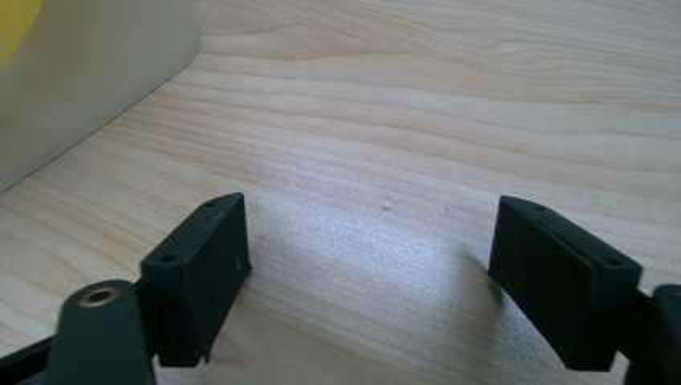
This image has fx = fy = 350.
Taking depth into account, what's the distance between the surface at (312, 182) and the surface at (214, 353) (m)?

Straight line: 0.059 metres.

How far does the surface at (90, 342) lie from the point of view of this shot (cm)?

Looks like 4.8 centimetres.

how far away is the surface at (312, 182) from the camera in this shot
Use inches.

About 4.7 inches.

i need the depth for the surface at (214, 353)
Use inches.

It's roughly 3.6 inches from the lens.

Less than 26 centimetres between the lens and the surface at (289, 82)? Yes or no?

Yes

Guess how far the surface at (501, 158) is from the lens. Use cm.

I'd estimate 12.7 centimetres.

